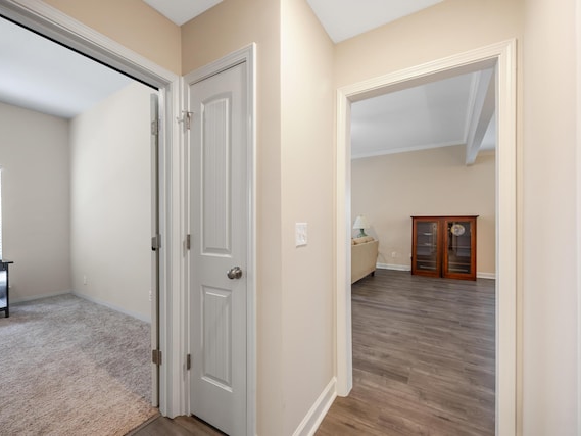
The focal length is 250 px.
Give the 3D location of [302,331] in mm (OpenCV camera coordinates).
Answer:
(70, 646, 1445)

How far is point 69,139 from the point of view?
4.28m

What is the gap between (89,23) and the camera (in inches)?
48.1

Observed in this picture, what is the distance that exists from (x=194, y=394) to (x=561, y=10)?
247 cm

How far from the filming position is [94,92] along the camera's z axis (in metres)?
3.38

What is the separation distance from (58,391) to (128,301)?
156 cm

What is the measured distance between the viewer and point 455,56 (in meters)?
1.44

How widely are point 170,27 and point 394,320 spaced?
3.59 m

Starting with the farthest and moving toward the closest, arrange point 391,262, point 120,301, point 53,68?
point 391,262
point 120,301
point 53,68

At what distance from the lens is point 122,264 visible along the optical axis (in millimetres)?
3360

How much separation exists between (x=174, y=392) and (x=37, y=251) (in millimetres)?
4106

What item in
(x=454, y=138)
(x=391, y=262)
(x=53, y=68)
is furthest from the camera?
(x=391, y=262)

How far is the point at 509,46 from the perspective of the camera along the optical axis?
1.33 m

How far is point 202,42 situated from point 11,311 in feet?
14.6

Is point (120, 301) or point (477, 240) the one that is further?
point (477, 240)

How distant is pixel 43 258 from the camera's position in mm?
4027

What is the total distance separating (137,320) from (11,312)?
1.86m

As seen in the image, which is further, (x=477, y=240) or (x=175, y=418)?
(x=477, y=240)

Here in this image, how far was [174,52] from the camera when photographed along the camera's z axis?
1.62m

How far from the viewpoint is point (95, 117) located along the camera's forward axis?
3.78m

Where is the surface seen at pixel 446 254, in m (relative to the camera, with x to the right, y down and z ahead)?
(3.41, 0.80, 5.57)

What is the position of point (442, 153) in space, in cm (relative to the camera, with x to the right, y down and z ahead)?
(354, -149, 593)

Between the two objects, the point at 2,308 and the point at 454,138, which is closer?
the point at 2,308
